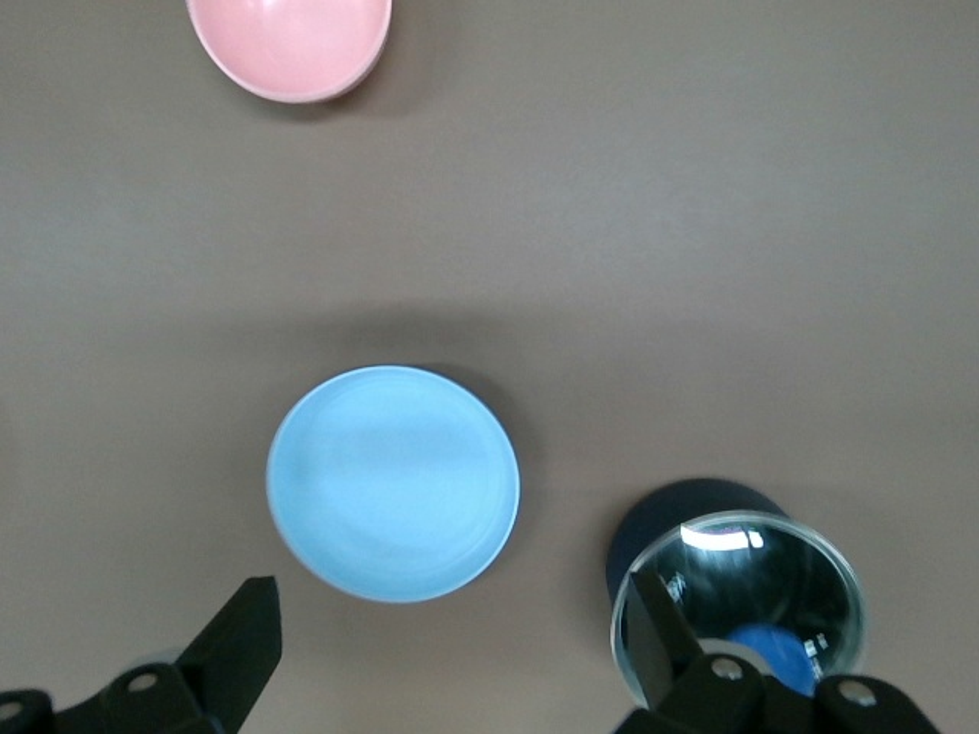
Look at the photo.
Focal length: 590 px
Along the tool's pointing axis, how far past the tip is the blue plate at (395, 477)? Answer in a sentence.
Projected onto the approach axis, the distance from the fingertips to the blue plate at (395, 477) comes to 31.6 cm.

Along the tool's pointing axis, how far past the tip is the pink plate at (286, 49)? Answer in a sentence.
Projected onto the approach axis, the distance from the fingertips to the pink plate at (286, 49) comes to 28.8 cm.

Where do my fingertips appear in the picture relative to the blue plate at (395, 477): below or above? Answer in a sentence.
In the picture, the fingertips are below the blue plate at (395, 477).

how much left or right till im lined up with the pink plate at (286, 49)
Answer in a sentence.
The off-center distance of the pink plate at (286, 49) from the gripper centerline is 13.4 cm left.

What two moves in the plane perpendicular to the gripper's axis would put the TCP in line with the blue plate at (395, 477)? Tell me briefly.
You'd move 6.6 cm left and 6.6 cm down.

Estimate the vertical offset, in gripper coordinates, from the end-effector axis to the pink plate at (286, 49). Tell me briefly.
Move 25.7 cm up.

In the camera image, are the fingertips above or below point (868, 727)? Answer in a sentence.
The fingertips appear above point (868, 727) in the camera image.

